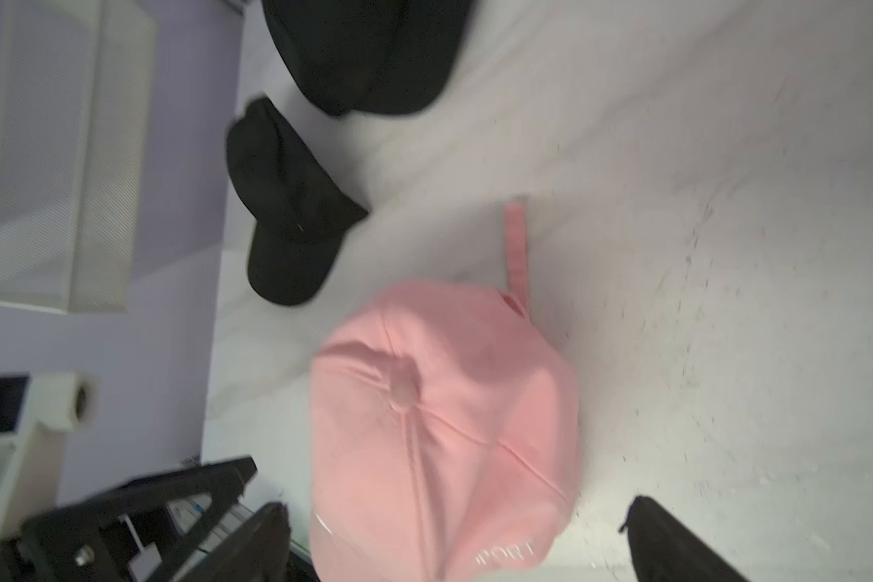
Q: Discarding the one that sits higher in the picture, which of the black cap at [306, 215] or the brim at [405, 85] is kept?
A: The black cap.
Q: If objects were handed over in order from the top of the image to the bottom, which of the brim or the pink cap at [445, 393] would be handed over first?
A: The brim.
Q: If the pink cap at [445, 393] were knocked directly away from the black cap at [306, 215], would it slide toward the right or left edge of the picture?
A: Right.
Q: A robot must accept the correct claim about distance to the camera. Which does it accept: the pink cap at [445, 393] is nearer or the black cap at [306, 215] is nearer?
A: The pink cap is nearer.
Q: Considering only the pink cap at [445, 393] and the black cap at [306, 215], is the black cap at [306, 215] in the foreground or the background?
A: The background.
